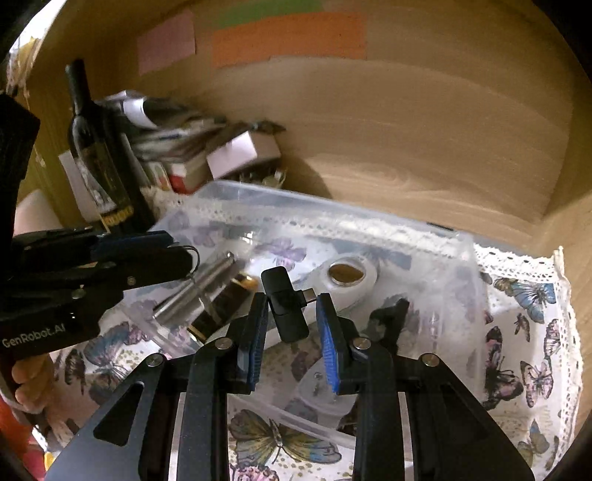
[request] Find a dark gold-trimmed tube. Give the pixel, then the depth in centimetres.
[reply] (x=222, y=307), 18.6 cm
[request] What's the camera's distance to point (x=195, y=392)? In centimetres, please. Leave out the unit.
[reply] 5.2
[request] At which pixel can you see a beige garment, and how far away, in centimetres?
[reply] not visible
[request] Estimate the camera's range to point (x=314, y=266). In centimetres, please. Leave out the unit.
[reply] 23.1
